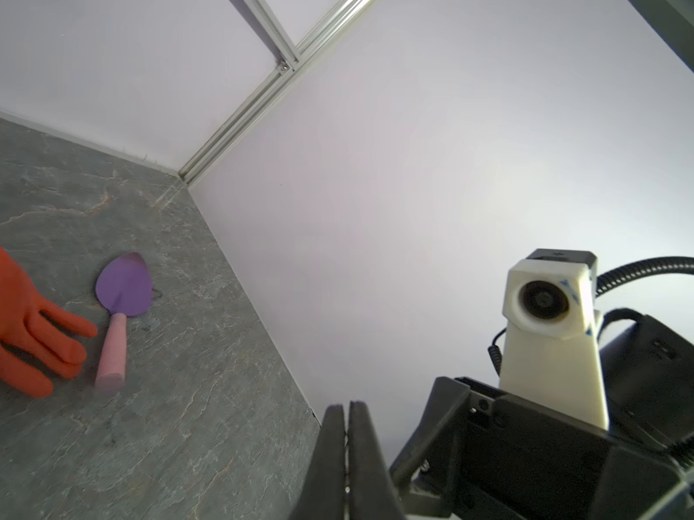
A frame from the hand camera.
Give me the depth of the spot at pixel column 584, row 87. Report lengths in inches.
roughly 22.3 inches
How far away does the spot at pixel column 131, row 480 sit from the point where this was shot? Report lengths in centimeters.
roughly 30.6 centimeters
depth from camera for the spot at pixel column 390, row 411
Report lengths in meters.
roughly 0.654 meters
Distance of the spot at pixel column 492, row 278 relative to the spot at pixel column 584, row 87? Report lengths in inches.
roughly 15.1 inches
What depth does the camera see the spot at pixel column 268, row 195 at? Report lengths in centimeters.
roughly 71.7 centimeters
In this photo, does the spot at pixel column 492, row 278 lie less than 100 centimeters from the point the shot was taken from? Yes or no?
yes
